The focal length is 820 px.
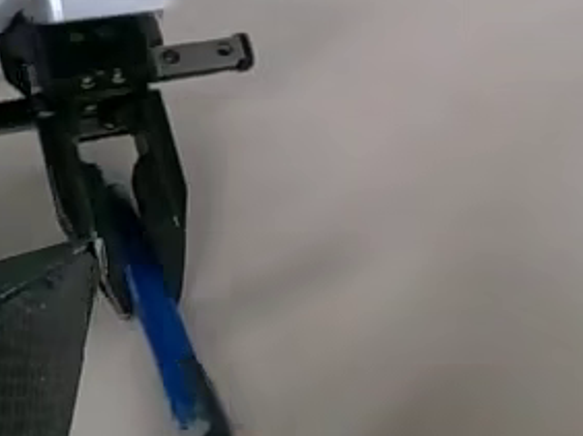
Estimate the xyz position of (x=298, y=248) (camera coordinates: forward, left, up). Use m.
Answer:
(0.309, -0.003, -0.012)

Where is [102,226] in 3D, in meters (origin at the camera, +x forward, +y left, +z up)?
(0.283, 0.064, -0.003)

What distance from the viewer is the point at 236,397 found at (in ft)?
0.864

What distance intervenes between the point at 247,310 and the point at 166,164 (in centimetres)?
5.9

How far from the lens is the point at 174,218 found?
27.5cm

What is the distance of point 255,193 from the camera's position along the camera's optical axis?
1.080ft

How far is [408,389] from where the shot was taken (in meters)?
0.265

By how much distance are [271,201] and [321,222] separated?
0.89 inches

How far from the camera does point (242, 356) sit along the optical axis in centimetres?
27.5

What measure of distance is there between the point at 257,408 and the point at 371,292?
0.062m

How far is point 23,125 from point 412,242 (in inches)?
5.73

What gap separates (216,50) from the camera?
29.3 centimetres

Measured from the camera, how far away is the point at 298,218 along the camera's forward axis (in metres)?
0.320

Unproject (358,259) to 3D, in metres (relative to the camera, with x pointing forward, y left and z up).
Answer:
(0.305, -0.025, -0.015)

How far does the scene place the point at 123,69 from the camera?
26.9 cm

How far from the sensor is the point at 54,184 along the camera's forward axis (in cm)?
27.0
